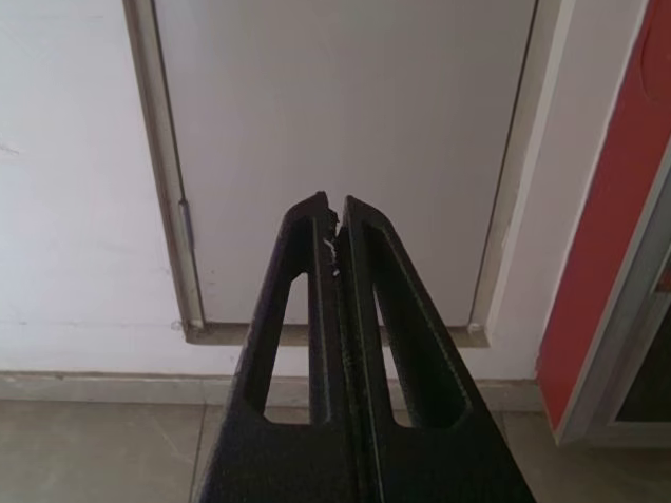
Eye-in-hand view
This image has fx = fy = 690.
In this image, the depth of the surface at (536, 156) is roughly 40.9 inches.
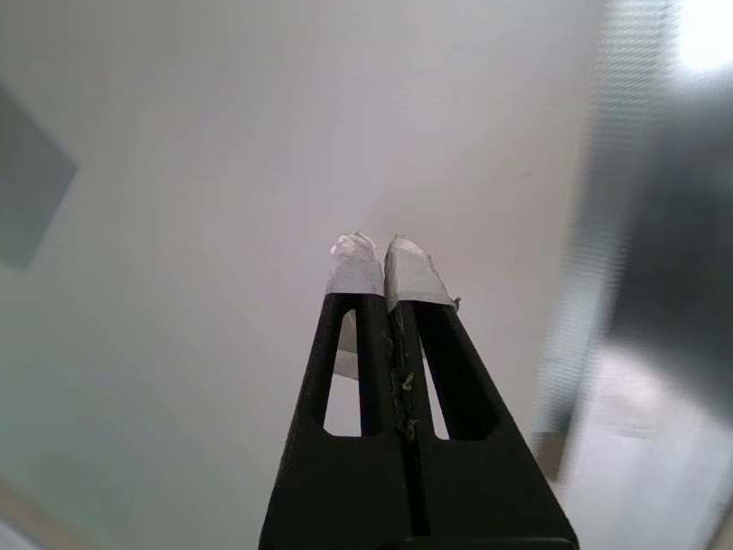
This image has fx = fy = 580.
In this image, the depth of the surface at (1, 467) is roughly 17.9 inches.
